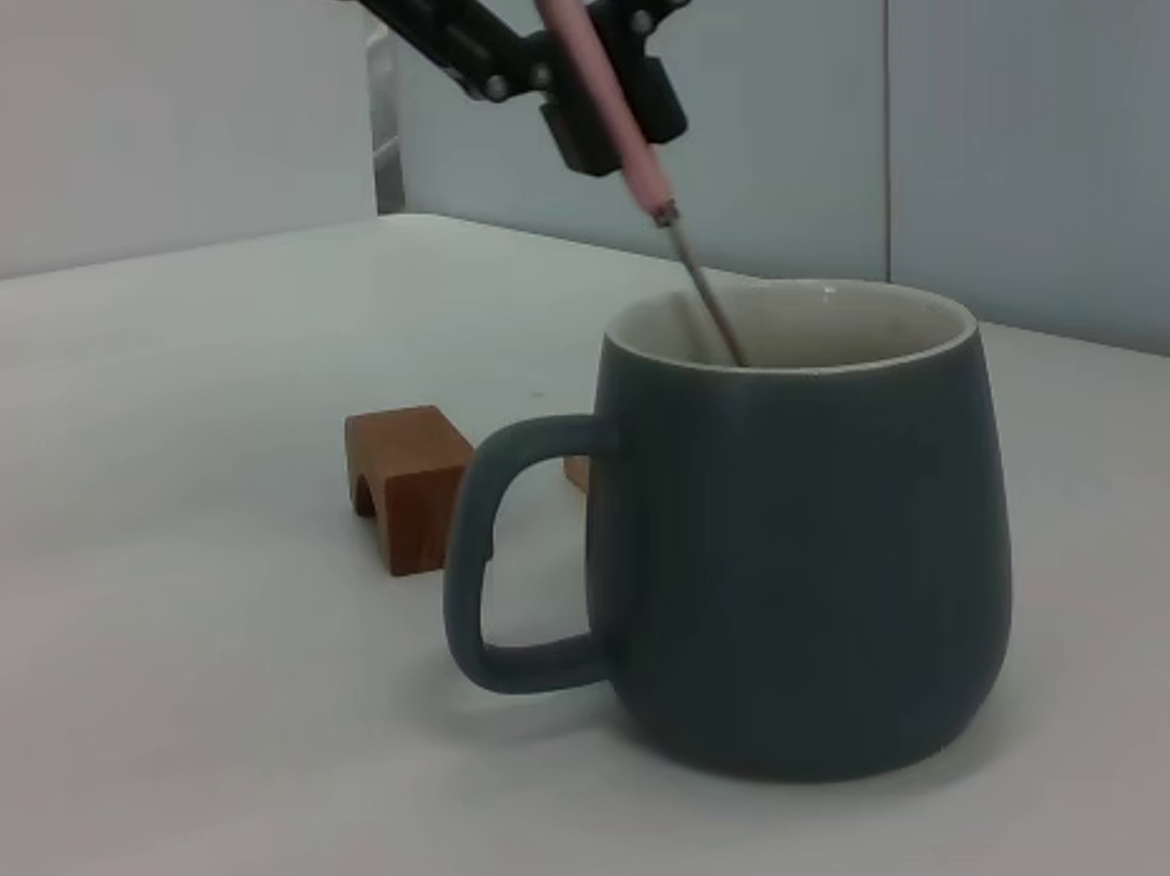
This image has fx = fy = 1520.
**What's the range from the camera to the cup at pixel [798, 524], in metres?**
Depth: 0.30 m.

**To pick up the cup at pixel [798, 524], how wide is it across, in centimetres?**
Around 11 cm, I'd say.

